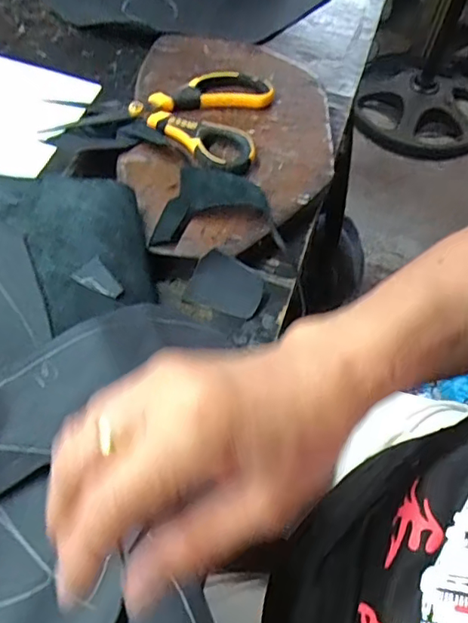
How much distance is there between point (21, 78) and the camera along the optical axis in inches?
20.87

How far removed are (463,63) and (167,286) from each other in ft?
5.673

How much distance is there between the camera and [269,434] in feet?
0.628

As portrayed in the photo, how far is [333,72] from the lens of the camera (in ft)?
1.819

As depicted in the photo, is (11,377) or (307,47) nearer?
(11,377)

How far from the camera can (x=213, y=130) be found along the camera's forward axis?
45.3 cm

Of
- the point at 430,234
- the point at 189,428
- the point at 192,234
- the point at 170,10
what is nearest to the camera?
the point at 189,428

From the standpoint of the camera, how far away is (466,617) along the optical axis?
198 millimetres

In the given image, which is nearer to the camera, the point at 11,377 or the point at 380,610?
the point at 380,610

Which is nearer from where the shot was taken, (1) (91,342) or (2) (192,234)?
(1) (91,342)

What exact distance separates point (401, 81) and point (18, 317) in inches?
63.42

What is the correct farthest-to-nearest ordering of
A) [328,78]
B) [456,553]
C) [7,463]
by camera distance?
[328,78] > [7,463] > [456,553]

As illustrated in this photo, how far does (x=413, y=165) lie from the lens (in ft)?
5.191

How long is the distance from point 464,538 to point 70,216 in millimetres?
303

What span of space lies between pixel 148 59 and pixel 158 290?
0.840 ft

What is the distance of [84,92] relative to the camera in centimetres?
51.9

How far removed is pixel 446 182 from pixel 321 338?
1508 mm

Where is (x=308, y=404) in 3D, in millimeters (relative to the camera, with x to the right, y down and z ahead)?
(29, 36, 205)

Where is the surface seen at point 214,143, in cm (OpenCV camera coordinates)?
(-1.6, -14.0, 45.8)

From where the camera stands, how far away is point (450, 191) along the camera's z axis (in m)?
1.574

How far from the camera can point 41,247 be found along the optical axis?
35.4 centimetres

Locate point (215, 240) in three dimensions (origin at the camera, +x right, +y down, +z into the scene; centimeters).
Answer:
(-1.4, -5.3, 40.2)

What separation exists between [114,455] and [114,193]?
0.246 m
